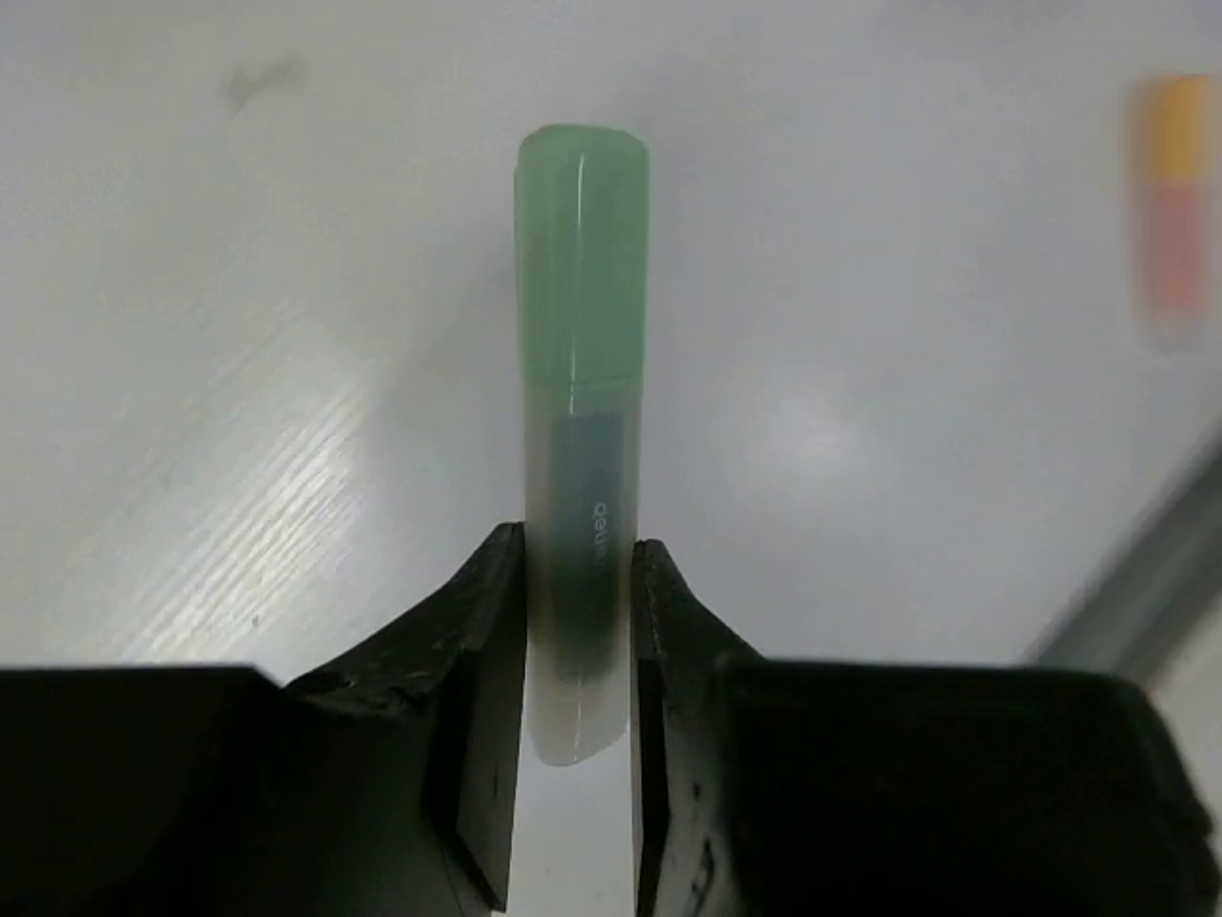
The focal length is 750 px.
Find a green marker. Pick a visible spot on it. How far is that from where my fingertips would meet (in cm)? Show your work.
Where the fingertips would meet: at (580, 549), depth ≈ 14.9 cm
Green marker: at (583, 176), depth ≈ 11.4 cm
Forward = object depth - fingertip depth = 11.4 - 14.9 = -3.5 cm
Right of the fingertips ≈ 0.2 cm
Down from the fingertips ≈ -6.1 cm
Distance = √(forward² + right² + down²) = √((-3.5)² + 0.2² + (-6.1)²) = 7.0 cm
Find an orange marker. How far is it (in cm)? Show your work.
Pixel: (1177, 157)
Edge pixels: (1177, 77), (1177, 339)
Size in the image = 339 - 77 = 262 px
Physical size ≈ 12.6 cm
Depth = focal length × physical size / size in the image = 750 × 12.6 / 262 = 36.1 cm
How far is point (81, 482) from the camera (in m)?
0.255
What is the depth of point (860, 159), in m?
0.321
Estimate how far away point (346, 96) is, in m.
0.269
